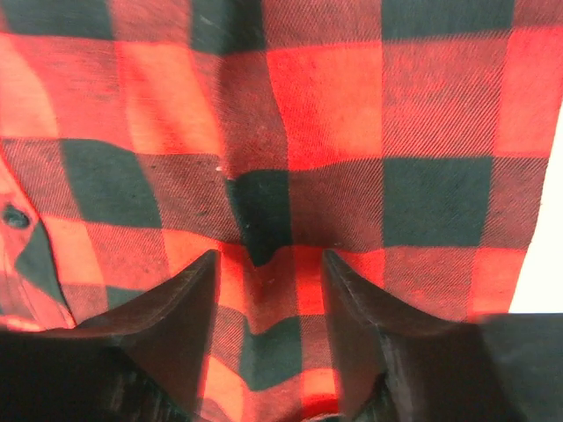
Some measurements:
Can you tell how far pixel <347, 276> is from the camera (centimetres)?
11.0

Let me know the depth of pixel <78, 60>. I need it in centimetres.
12.4

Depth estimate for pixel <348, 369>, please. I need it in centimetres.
8.9

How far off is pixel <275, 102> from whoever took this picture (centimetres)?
12.1

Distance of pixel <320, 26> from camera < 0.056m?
no

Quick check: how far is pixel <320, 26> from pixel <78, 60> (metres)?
0.088

